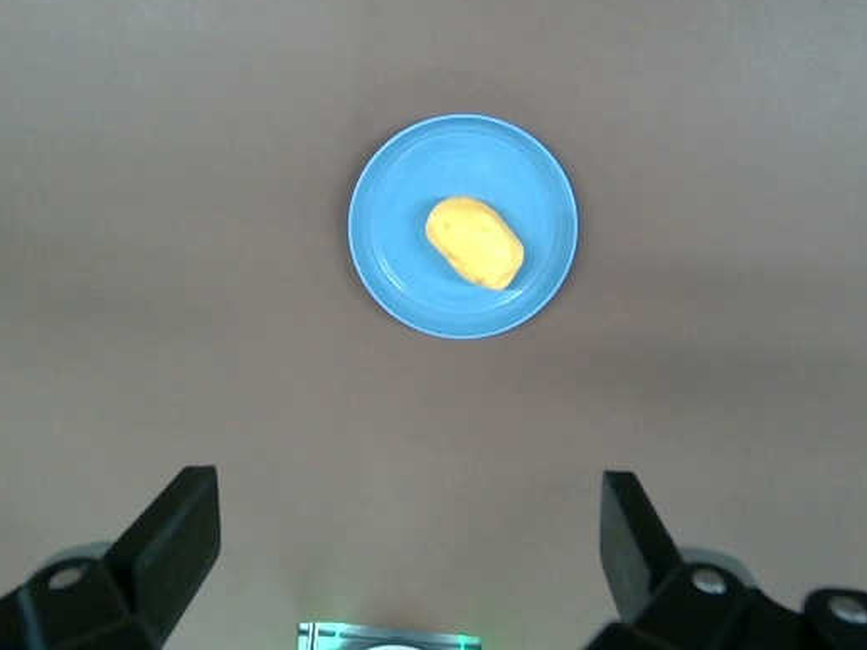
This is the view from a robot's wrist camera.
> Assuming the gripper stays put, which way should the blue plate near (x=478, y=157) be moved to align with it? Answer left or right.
left
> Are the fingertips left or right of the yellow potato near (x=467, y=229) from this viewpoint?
left
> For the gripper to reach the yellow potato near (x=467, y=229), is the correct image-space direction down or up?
up
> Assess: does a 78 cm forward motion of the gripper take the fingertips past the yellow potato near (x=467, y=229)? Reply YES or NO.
YES
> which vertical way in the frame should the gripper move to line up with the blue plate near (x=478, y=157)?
up
